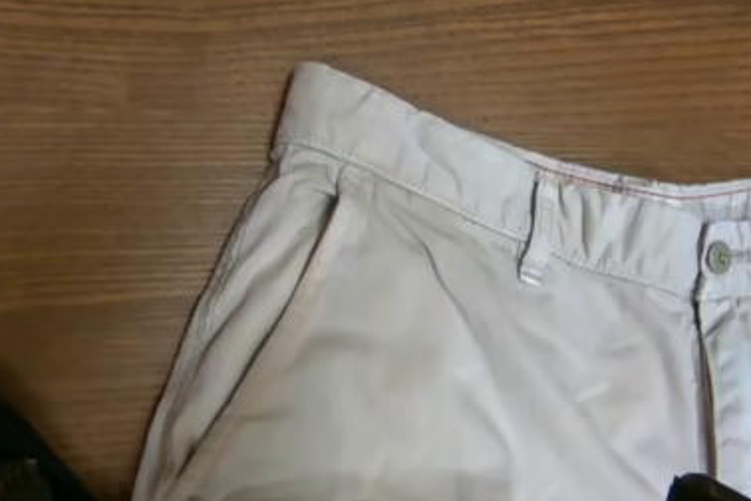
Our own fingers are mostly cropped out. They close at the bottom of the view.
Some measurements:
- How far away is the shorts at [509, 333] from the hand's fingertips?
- It's 0.226 m.
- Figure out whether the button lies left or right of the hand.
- Right for the button.
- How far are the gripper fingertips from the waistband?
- Around 0.280 m, I'd say.
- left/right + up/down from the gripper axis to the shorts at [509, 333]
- You'd move 0.072 m to the right and 0.091 m down.
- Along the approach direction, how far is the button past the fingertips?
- 0.236 m or so.
